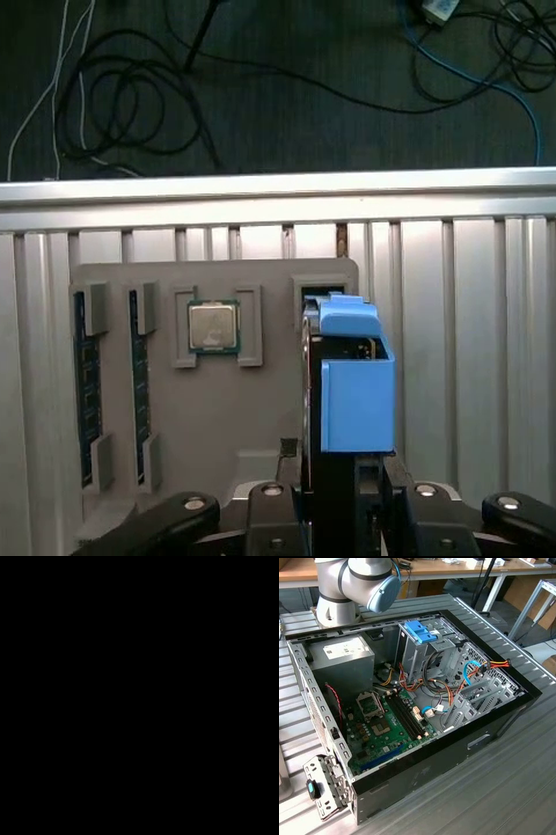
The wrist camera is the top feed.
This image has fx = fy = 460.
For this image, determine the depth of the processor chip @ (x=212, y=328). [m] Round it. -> 0.33
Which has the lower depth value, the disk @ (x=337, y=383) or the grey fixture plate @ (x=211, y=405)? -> disk
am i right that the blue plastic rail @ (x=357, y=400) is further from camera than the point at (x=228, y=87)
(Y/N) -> N
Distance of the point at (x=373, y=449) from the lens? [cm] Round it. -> 12
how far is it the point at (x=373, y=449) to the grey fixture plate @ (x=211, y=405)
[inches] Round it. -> 9
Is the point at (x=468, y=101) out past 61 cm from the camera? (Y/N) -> Y
